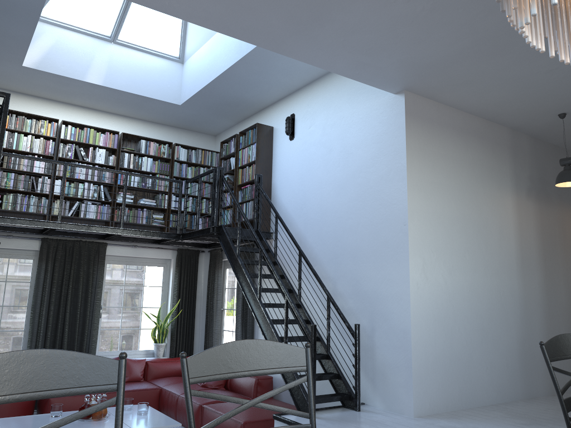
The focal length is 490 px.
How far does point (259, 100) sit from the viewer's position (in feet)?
24.6

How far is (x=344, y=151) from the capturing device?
19.8ft

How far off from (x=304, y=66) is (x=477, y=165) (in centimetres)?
248

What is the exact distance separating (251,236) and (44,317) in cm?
320

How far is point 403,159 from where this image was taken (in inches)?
205

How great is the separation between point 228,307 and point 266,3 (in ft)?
18.3

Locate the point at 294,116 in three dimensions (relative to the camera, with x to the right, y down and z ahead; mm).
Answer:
(124, -1116, 7067)

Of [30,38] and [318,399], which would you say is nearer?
[318,399]

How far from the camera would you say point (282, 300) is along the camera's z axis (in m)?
6.69

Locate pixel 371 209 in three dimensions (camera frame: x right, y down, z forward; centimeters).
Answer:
(96, 17, 552)

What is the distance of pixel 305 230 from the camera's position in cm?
649

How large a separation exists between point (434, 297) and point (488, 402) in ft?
4.49

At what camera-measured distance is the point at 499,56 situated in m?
4.56

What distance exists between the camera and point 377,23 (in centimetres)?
406

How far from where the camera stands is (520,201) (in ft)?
20.7

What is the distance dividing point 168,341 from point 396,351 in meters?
4.48

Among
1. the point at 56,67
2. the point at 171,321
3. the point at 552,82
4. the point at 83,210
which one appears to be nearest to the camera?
the point at 552,82

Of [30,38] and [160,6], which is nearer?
[160,6]

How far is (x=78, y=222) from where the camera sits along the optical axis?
7608mm

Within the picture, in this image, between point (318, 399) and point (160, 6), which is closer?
point (160, 6)

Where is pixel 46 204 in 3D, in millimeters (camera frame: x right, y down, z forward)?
(-3463, 145, 7145)

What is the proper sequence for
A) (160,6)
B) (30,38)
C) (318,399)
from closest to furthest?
(160,6) < (318,399) < (30,38)

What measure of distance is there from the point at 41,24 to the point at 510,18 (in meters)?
7.07
